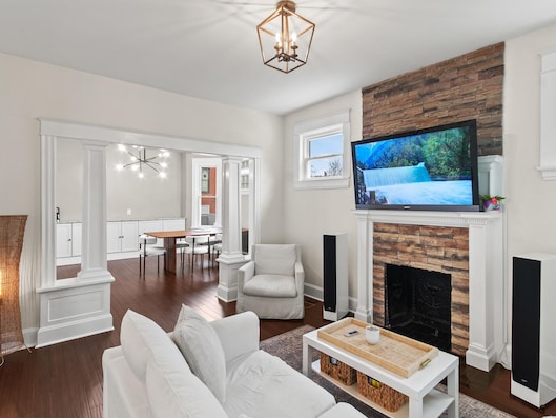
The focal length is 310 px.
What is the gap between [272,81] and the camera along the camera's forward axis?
3615 millimetres

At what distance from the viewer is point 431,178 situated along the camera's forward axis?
2869 mm

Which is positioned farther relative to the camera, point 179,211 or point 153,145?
point 179,211

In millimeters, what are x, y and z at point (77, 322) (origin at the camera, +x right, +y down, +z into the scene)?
(-2072, 1179, 3406)

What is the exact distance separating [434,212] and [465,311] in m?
0.95

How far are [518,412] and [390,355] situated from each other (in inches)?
39.4

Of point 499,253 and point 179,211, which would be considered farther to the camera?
point 179,211

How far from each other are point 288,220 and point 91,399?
331 cm

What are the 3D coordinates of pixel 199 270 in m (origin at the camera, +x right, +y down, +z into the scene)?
(-1.57, 1.23, 6.45)

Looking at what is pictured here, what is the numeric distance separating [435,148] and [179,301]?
3783 millimetres

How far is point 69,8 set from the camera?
234 centimetres

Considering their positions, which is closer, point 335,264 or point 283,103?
point 335,264

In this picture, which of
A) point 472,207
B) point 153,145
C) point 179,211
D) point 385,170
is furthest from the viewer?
point 179,211

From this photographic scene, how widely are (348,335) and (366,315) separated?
1.34 m

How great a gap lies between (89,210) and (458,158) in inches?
147

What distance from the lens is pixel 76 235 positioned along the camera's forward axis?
697 centimetres

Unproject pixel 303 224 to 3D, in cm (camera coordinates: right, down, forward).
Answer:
(40, 24, 477)

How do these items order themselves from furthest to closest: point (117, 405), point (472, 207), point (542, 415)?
point (472, 207)
point (542, 415)
point (117, 405)

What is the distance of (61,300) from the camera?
3.33m

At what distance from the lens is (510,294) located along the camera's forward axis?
2.63m

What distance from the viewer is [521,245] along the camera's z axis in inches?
101

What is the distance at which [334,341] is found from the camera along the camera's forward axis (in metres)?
2.23

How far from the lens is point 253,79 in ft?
11.7
